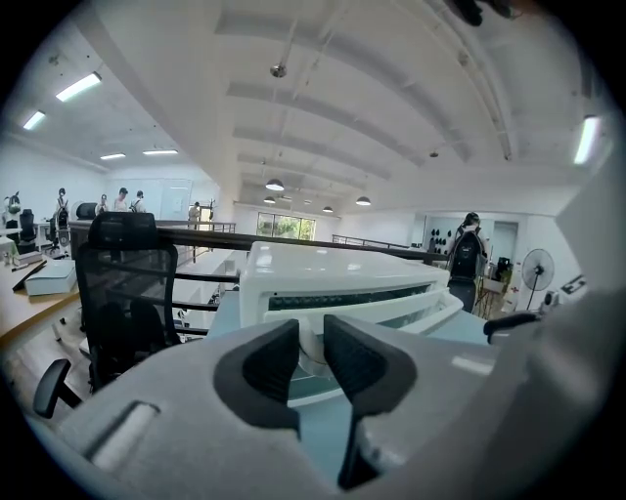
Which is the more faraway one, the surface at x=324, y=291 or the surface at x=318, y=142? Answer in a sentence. Looking at the surface at x=324, y=291 and the surface at x=318, y=142, the one further back is the surface at x=318, y=142.
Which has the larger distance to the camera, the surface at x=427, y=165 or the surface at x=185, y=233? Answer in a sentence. When the surface at x=427, y=165 and the surface at x=185, y=233 are compared by camera distance, the farther is the surface at x=427, y=165.
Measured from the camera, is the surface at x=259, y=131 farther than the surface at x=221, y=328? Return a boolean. True
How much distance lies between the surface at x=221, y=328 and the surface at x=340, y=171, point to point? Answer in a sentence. The surface at x=221, y=328 and the surface at x=340, y=171 are 5.52 meters apart.
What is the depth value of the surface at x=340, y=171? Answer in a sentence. Relative to the camera, the surface at x=340, y=171 sits at a depth of 4.85 meters.
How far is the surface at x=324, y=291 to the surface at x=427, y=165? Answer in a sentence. The distance separating the surface at x=324, y=291 and the surface at x=427, y=165 is roughly 5.61 meters.
